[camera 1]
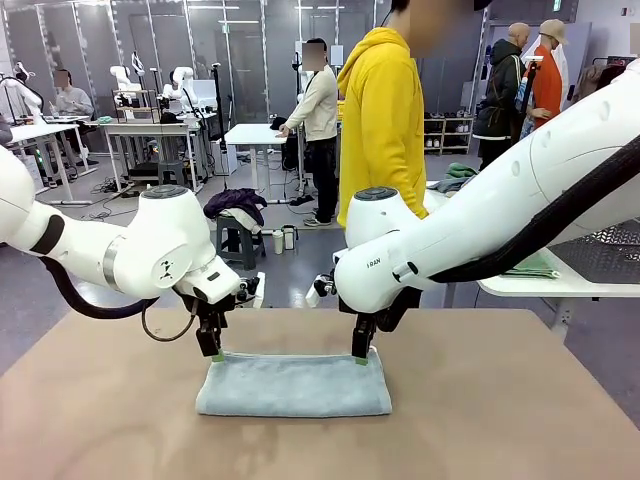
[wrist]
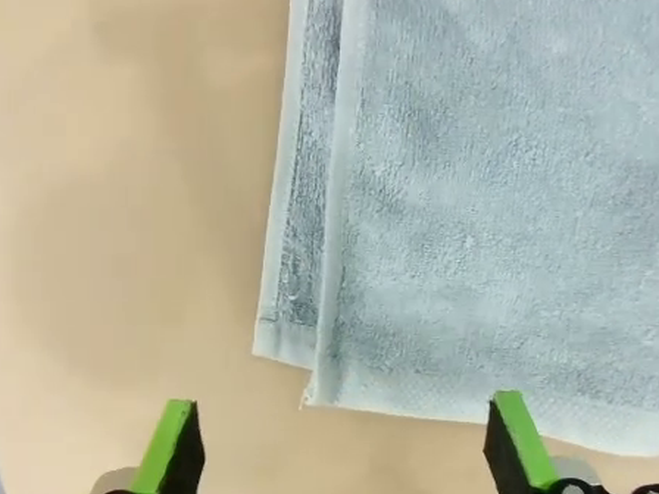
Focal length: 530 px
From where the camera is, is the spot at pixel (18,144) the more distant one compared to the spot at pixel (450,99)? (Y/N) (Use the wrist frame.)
Y
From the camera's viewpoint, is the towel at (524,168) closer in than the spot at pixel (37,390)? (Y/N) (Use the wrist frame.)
Y
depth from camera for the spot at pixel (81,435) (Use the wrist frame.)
253mm
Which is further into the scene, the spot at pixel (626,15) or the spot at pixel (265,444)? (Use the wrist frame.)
the spot at pixel (265,444)
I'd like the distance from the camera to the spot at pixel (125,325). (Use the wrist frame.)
227mm
